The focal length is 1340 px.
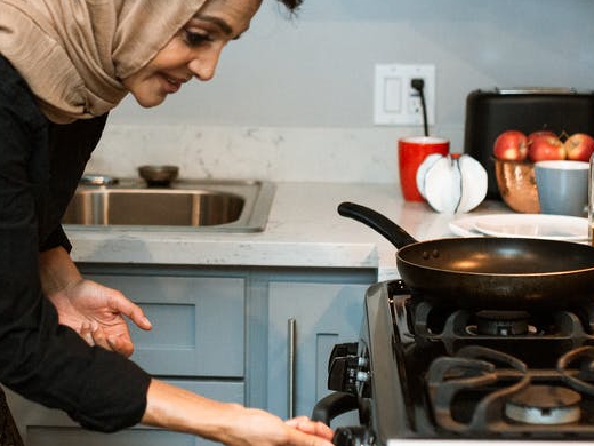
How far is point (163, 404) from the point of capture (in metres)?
1.21

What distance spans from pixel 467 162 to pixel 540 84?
400 millimetres

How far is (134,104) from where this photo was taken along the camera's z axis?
8.42ft

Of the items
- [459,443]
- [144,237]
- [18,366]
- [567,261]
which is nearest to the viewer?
[459,443]

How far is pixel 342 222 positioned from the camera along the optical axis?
2149mm

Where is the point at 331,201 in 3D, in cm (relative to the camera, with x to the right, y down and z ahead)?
(6, -4, 236)

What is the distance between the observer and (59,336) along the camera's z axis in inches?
48.9

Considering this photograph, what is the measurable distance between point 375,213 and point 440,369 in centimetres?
54

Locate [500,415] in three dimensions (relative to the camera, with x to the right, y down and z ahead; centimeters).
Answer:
(15, 15, 104)

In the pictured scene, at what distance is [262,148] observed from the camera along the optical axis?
2597 millimetres

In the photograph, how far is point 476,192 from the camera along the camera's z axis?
226cm

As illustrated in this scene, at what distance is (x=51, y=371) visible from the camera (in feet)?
3.99

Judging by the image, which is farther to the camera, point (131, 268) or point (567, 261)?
point (131, 268)

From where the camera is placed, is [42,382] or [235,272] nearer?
[42,382]

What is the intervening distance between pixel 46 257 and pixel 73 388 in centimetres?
48

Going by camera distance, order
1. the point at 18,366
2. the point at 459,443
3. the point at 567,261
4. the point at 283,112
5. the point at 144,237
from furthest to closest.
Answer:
the point at 283,112 → the point at 144,237 → the point at 567,261 → the point at 18,366 → the point at 459,443

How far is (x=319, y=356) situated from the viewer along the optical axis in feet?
6.70

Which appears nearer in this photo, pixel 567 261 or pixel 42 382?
pixel 42 382

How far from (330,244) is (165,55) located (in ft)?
2.42

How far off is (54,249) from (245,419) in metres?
0.59

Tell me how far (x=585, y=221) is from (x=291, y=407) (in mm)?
520

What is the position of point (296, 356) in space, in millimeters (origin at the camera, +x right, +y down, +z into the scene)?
(-1, 201, 2039)

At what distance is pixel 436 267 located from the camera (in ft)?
4.91
